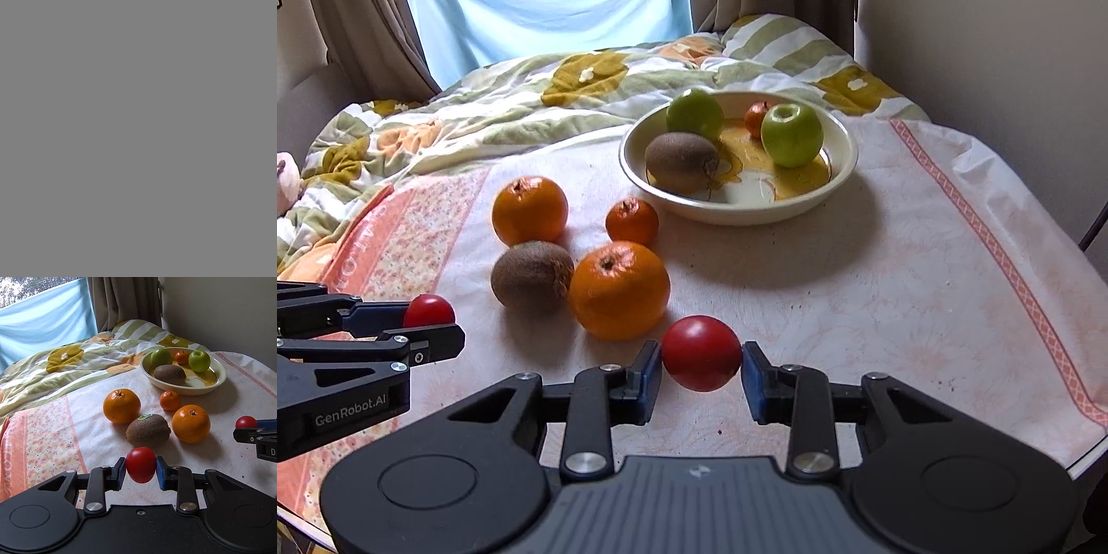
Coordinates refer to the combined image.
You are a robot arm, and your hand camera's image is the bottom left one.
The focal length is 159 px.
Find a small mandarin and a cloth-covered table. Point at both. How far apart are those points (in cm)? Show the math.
Small mandarin: pixel (170, 400), depth ≈ 26.5 cm
Cloth-covered table: pixel (239, 396), depth ≈ 30.5 cm
Gap across the image ≈ 17.5 cm
Depth gap = 30.5 − 26.5 = 4.0 cm
Straight-line distance = √(gap across the image² + depth gap²) = √(17.5² + 4.0²) = 18.0 cm
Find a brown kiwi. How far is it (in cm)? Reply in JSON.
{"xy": [148, 430], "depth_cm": 21.3}
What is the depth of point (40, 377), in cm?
75.1
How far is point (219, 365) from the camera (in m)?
0.33
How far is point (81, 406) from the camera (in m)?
0.31
